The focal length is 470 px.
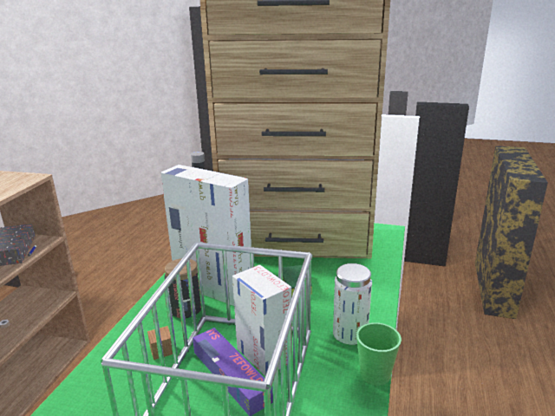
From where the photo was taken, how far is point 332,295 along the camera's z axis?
42.01 inches

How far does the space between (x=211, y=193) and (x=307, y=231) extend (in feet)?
1.064

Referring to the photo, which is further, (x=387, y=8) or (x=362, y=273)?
(x=387, y=8)

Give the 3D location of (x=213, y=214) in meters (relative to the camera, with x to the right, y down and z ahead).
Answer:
(-0.130, 0.013, 0.966)

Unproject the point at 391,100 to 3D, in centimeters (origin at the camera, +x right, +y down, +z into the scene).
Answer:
(64.9, -61.3, 266.1)

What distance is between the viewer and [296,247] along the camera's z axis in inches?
47.28

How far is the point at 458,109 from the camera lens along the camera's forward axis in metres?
2.446

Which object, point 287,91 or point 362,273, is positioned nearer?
point 362,273

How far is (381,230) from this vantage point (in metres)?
1.357

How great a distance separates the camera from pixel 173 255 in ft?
3.551

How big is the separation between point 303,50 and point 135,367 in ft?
2.331

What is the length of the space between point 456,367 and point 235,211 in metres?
1.581

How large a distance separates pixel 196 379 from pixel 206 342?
0.282 metres

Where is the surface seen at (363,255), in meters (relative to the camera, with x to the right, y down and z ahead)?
(0.220, 0.121, 1.196)

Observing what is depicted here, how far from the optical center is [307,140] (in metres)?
1.084

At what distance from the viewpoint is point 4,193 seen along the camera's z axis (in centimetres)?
174.0

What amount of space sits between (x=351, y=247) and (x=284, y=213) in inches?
7.56

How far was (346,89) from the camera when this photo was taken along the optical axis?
1.030 meters

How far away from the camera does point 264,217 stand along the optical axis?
1.172 m

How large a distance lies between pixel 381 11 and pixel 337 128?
258 millimetres

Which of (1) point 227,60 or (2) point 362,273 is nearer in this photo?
(2) point 362,273
